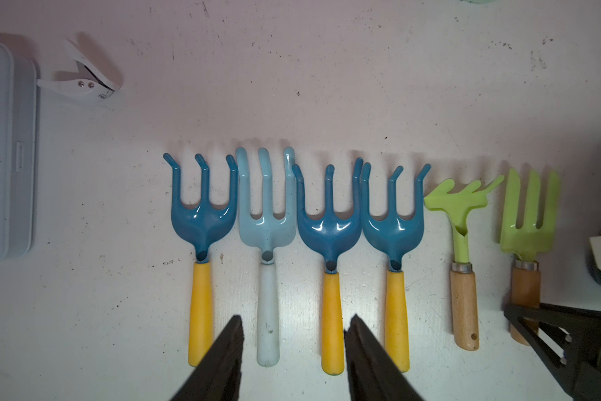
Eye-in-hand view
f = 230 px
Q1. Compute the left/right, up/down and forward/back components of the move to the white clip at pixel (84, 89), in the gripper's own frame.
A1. Left: 208 millimetres, up: 77 millimetres, forward: 188 millimetres

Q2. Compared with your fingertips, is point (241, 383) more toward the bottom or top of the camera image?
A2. Bottom

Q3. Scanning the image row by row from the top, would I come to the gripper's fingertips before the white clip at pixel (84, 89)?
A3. No

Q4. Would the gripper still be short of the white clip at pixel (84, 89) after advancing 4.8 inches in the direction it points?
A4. Yes

